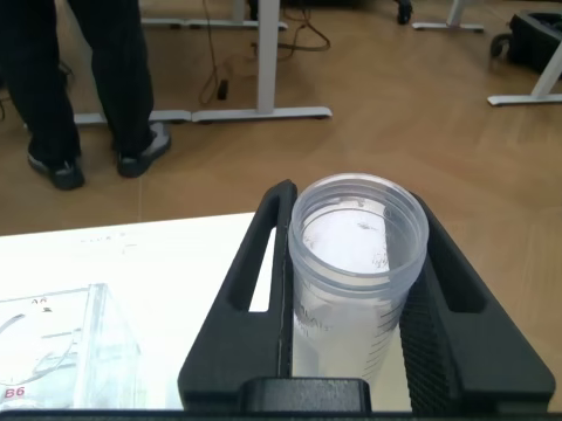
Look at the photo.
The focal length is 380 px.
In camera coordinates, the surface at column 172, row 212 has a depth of 1.25 metres.
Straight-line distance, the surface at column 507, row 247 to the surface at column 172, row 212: 1.13 metres.
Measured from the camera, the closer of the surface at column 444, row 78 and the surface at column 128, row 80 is the surface at column 128, row 80.
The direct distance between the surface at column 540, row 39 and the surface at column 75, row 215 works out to 2.45 metres.
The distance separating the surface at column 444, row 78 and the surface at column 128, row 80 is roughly 1.66 metres.
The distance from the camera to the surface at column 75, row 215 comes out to 1.22 metres.
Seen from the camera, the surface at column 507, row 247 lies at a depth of 1.24 metres.
